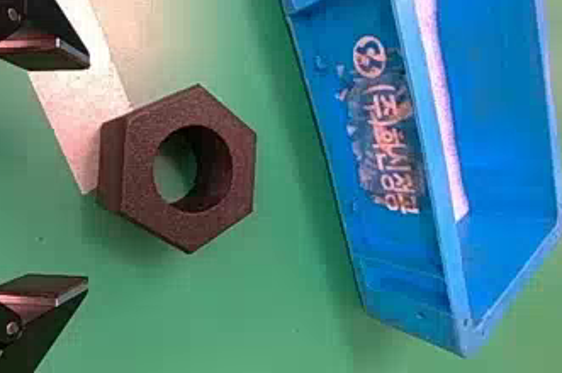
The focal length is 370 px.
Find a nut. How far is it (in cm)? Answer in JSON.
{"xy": [138, 170], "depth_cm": 19.1}
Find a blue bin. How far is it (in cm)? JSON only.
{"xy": [333, 136], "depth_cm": 31.7}
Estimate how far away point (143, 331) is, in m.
0.246
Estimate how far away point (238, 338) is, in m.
0.289
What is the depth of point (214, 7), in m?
0.266
